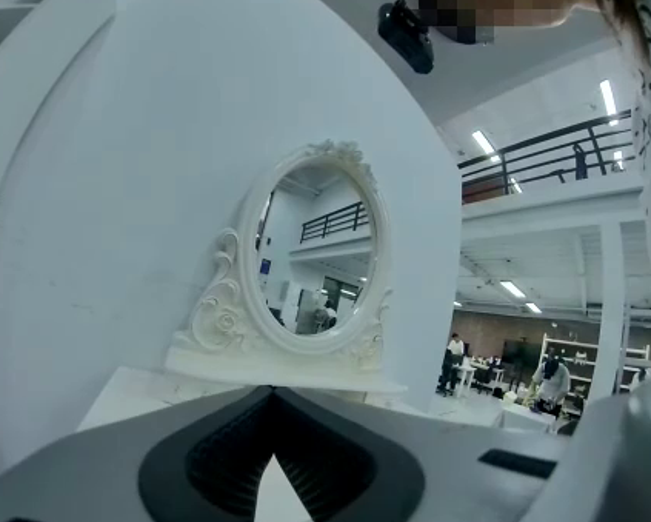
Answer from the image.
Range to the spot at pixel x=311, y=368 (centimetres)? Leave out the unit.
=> 66.3
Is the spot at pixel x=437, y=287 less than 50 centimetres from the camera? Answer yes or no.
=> No.
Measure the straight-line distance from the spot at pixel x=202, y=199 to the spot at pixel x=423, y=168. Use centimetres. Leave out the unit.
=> 103.3
